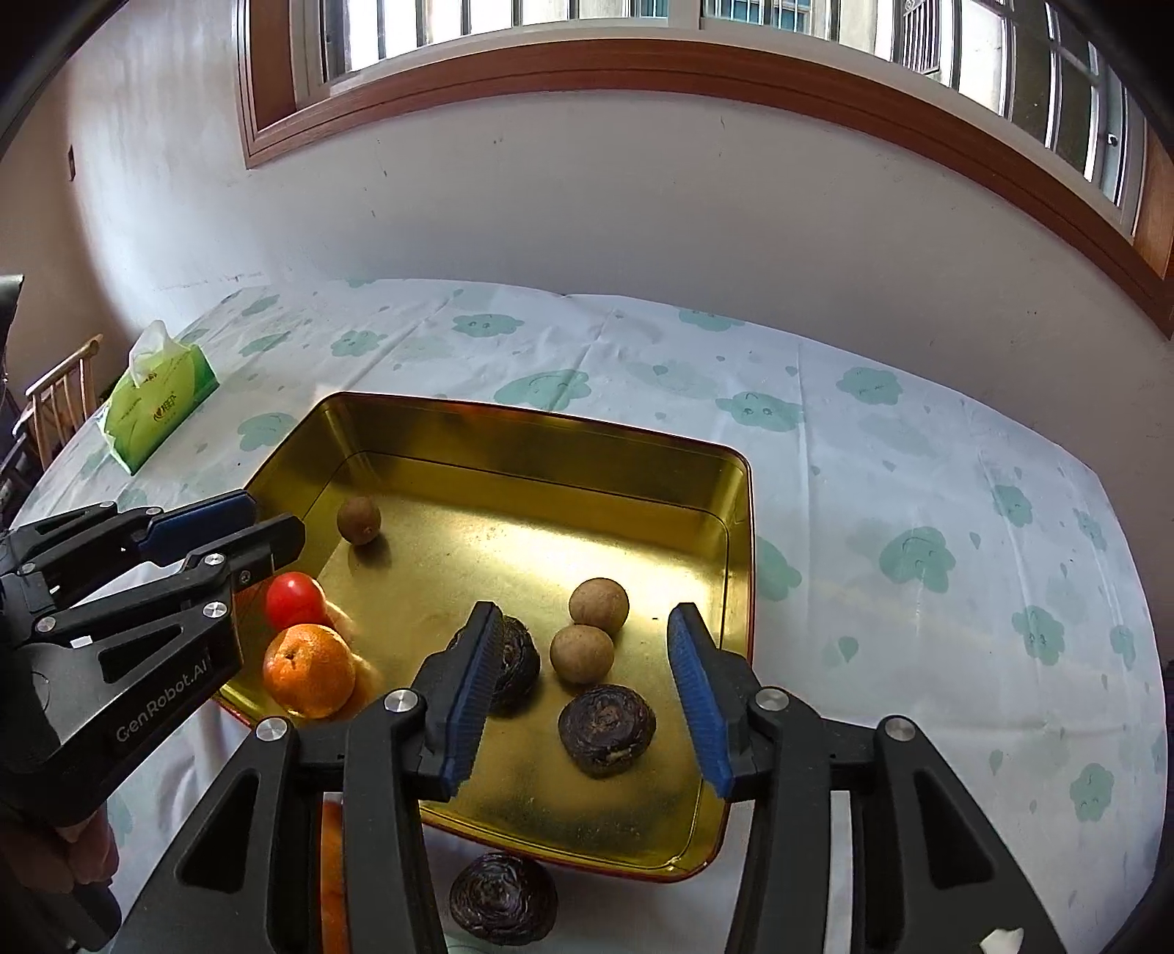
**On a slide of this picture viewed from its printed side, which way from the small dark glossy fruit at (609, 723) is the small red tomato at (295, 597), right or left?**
Left

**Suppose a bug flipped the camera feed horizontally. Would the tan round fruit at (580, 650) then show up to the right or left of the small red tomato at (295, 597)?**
Left

